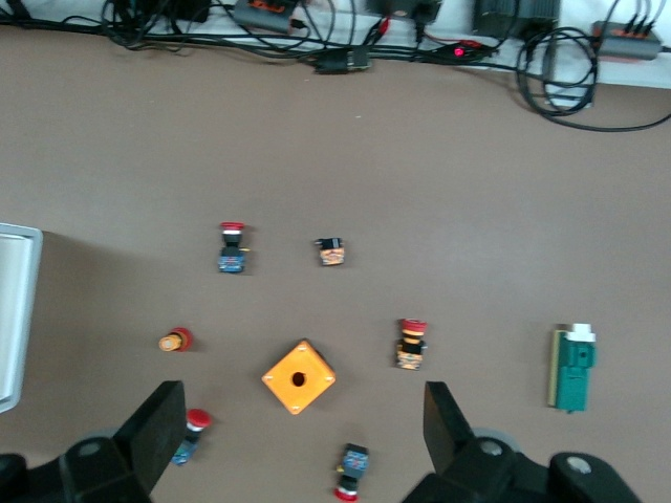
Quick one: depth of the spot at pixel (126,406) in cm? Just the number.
64.7
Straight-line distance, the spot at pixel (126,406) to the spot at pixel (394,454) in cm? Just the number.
43.7
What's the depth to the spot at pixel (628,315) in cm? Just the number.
65.6
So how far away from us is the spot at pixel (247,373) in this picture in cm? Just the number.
65.0
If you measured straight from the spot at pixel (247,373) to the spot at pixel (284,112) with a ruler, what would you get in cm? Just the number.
42.9
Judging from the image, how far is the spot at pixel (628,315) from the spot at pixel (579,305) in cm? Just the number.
8.2
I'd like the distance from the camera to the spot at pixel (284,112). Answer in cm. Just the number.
66.7
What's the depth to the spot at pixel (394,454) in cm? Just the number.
64.5
